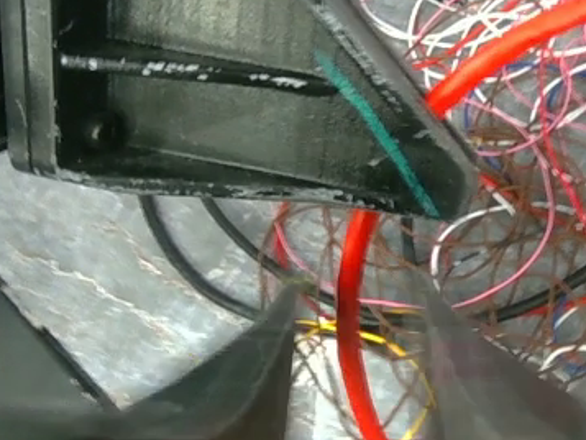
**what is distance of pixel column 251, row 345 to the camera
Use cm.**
It's 10.0 centimetres away.

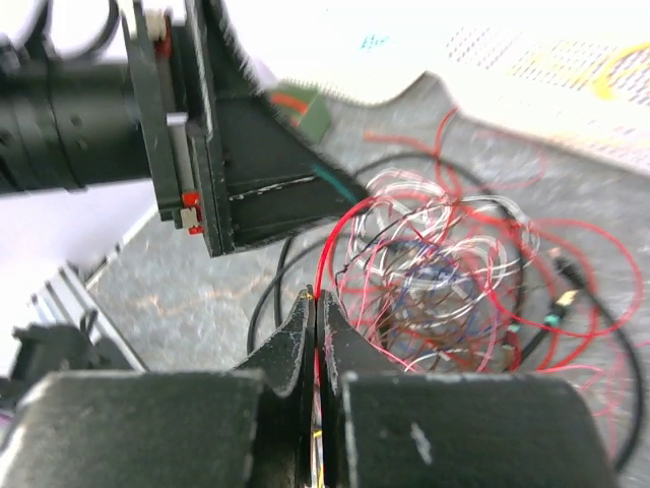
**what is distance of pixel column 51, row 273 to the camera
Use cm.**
It's 67.6 centimetres away.

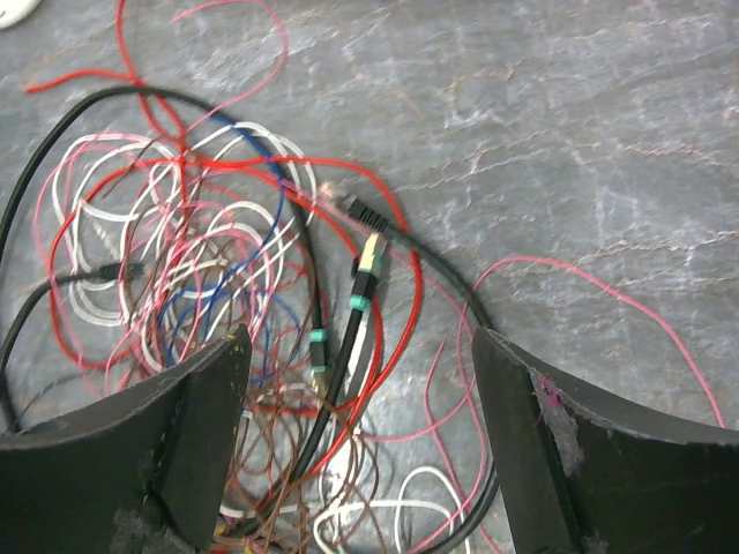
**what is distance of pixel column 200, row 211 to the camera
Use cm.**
It's 30.1 centimetres away.

